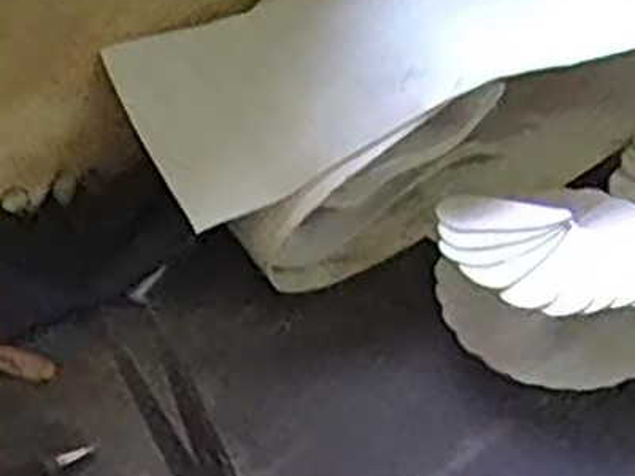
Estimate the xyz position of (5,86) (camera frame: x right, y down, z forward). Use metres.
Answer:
(-0.177, -0.086, 0.587)

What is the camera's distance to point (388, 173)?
1.988 ft

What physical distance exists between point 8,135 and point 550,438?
1.138 feet

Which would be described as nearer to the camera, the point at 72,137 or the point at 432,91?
the point at 432,91

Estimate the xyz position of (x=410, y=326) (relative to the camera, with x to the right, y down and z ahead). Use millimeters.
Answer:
(52, 50, 595)

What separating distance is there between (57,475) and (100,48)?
249 millimetres

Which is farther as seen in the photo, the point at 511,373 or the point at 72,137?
the point at 72,137

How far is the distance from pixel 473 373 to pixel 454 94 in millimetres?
151

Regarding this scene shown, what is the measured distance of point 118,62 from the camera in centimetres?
60.1

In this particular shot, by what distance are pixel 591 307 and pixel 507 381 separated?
66 millimetres

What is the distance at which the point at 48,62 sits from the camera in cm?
59.8

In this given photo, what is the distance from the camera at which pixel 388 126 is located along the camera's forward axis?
22.70 inches

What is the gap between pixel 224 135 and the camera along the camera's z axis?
1.944ft

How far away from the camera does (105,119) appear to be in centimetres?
63.9

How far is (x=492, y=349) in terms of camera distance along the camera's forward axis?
572mm

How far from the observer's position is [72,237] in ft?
2.078

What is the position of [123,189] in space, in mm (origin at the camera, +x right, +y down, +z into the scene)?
(-123, -31, 657)

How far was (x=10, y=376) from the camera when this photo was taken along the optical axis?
0.559 m

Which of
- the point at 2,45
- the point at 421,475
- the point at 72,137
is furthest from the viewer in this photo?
the point at 72,137

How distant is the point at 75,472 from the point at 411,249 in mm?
247

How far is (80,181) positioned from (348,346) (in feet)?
0.675

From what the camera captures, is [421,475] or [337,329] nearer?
[421,475]

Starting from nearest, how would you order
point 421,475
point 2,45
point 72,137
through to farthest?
point 421,475, point 2,45, point 72,137
